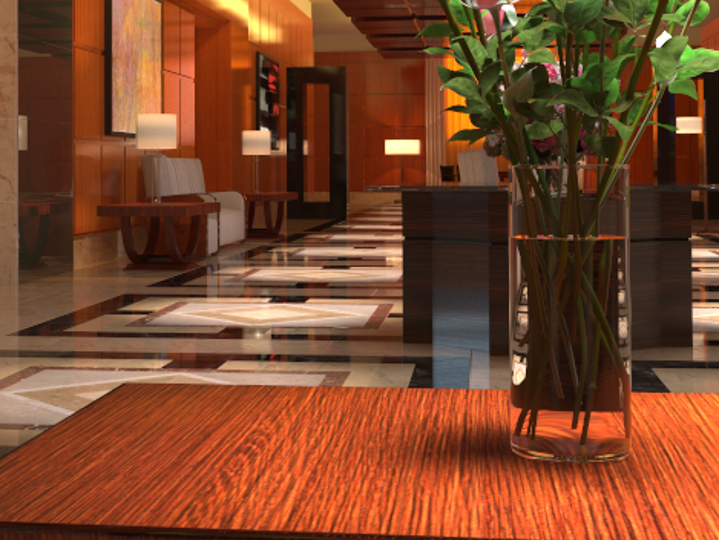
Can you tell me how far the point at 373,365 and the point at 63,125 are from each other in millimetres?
5660

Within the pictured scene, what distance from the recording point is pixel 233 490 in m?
1.23

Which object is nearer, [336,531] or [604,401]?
[336,531]

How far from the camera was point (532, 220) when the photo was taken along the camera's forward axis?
133 cm

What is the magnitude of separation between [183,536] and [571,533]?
0.30 m

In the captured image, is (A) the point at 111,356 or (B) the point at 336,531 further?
(A) the point at 111,356

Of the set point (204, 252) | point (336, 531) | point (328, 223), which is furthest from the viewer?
point (328, 223)

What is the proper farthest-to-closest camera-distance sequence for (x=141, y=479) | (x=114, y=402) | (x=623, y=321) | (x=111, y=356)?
(x=111, y=356) → (x=114, y=402) → (x=623, y=321) → (x=141, y=479)

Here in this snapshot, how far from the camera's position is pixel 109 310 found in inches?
311

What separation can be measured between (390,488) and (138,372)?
4391 millimetres

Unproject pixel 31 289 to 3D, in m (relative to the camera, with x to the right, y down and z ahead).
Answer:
(-2.26, 0.13, 9.30)

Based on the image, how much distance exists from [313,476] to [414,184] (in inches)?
196

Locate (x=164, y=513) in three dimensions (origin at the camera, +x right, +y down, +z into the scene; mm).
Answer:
(-163, 201, 1145)

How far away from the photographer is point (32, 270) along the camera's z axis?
9.95 m

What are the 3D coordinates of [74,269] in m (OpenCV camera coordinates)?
(-2.36, 0.00, 11.16)

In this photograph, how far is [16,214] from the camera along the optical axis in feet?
31.5

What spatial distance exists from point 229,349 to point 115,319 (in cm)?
139

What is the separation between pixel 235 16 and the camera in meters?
17.6

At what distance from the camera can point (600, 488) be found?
1246mm

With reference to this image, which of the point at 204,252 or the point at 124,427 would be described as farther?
the point at 204,252

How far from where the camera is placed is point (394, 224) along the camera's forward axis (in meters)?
19.9

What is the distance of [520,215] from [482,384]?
3.95 m

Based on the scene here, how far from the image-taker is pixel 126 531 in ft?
3.61
